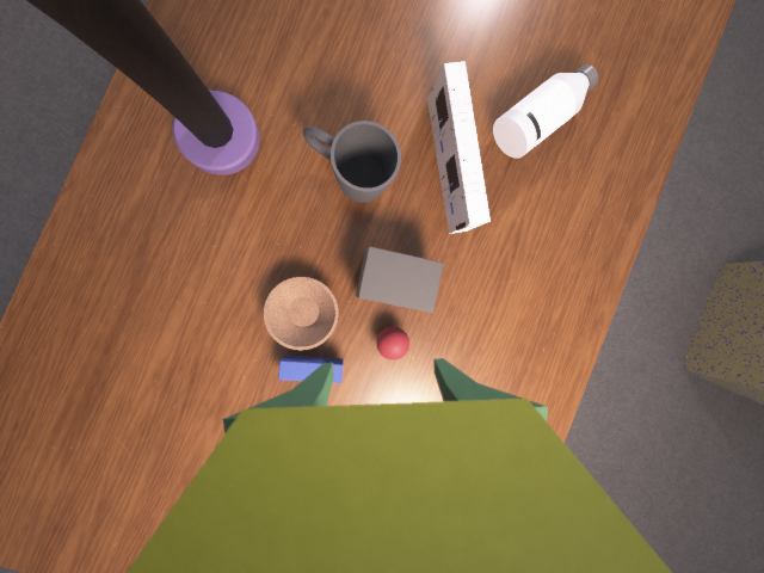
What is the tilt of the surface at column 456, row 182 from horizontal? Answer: about 90 deg
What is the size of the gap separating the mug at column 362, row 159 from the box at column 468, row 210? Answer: about 6cm
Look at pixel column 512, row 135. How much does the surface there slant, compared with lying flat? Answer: about 90 deg
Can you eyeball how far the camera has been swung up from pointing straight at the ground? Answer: about 7 deg
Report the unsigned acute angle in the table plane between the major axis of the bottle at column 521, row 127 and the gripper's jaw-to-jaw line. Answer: about 36 deg
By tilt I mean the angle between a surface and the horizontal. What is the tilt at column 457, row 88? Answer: about 0 deg
